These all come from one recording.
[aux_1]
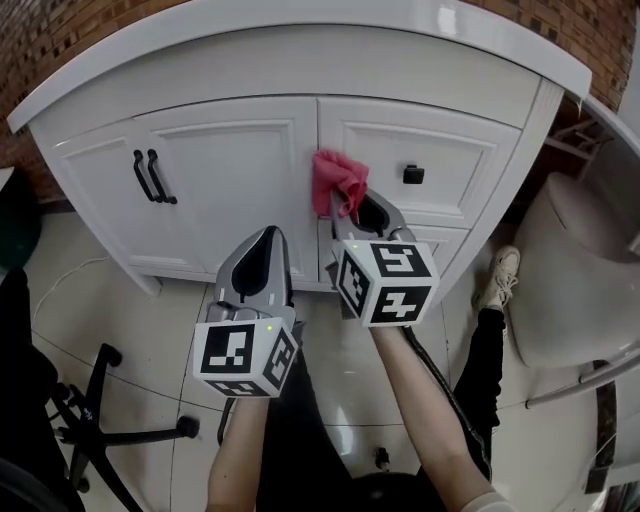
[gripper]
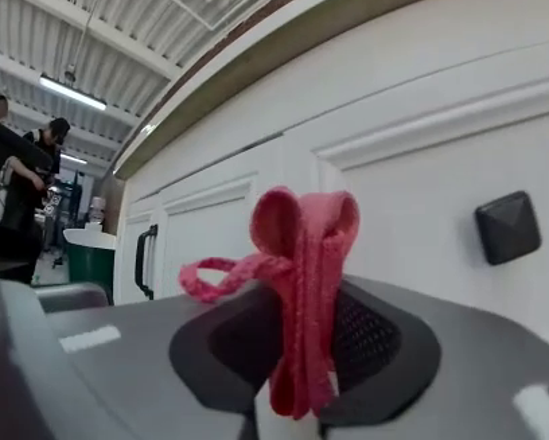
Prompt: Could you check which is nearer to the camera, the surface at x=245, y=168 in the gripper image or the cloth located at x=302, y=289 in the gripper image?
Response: cloth located at x=302, y=289 in the gripper image

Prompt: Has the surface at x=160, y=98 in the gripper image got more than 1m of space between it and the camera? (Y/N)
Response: Y

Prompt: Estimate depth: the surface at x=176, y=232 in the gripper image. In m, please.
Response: 0.294

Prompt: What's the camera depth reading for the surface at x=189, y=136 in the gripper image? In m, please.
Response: 0.311

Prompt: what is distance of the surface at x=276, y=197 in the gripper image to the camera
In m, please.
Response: 0.090

